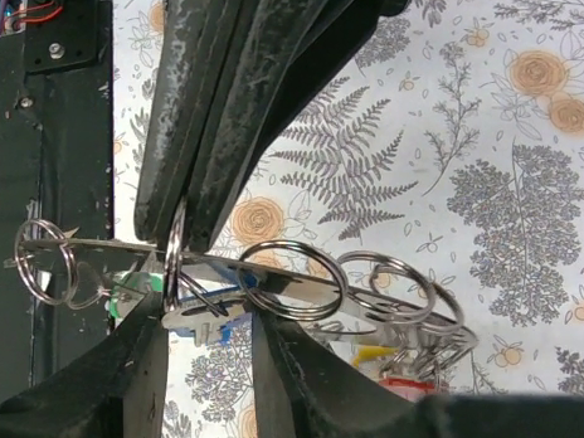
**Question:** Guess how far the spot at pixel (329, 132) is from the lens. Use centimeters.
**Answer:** The depth is 43.5 cm.

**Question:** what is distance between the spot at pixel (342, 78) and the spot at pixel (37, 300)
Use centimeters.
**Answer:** ~29.8 cm

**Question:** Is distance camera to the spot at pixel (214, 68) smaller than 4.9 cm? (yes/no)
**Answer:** No

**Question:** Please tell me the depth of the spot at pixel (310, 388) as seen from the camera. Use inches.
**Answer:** 3.2 in.

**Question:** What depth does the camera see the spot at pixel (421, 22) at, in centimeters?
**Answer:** Its depth is about 46.4 cm.

